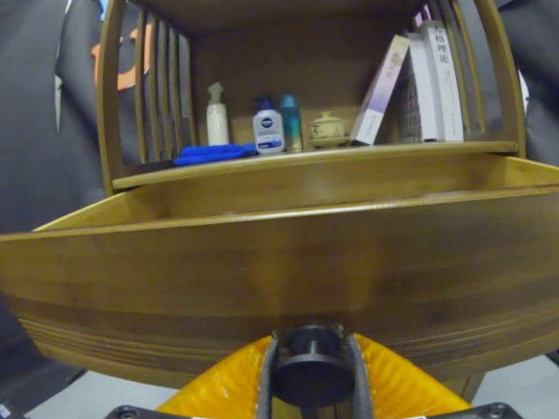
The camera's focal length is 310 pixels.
is the pump bottle near (217, 115) closer than 0.3 metres to the camera
Reply YES or NO. Answer: NO
Tell me which of the countertop near (310, 155) and the blue cloth near (215, 153) is more distant from the lens. Answer: My answer is the blue cloth.
Checking: how far is the knob near (313, 366) from my camera right now? No need to be exact. Answer: About 0.10 metres.
The spot at pixel (529, 108) or the spot at pixel (492, 333): which one is farther away from the camera? Answer: It would be the spot at pixel (529, 108).
Which is nearer to us in this shot, the spot at pixel (73, 234) or the spot at pixel (488, 199)? Answer: The spot at pixel (488, 199) is the nearer one.
